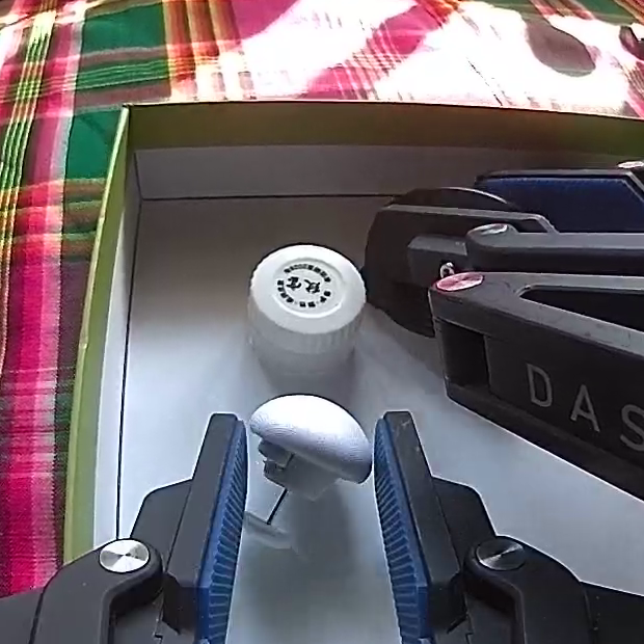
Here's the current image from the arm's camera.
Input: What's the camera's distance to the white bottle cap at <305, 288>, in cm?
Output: About 14.6 cm
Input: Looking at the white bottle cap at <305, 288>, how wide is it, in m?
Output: About 0.025 m
